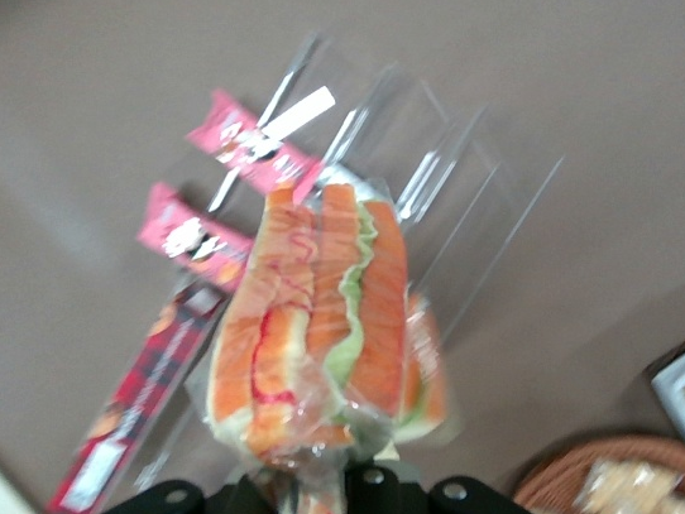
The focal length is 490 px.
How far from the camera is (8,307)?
0.544 meters

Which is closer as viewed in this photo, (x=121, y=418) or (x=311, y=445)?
(x=311, y=445)

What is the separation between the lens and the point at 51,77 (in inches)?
20.11

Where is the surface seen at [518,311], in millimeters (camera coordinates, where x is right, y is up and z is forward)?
(202, -62, 547)

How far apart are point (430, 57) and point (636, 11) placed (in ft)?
0.734

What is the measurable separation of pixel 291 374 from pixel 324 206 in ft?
0.230

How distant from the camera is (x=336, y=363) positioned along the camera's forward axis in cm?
11.8

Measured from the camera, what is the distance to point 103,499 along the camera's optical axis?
0.457m

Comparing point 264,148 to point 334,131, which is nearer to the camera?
point 264,148

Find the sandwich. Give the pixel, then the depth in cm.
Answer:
(321, 331), 12.4 cm

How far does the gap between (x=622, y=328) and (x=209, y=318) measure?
460 millimetres

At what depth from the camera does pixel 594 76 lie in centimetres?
51.0

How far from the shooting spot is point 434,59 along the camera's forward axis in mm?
508

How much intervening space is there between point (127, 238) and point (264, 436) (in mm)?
479

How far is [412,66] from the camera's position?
20.04 inches

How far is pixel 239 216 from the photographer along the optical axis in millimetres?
527

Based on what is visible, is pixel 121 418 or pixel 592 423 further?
pixel 592 423

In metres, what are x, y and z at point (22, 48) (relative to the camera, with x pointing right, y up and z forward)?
(-0.323, 0.210, 0.507)
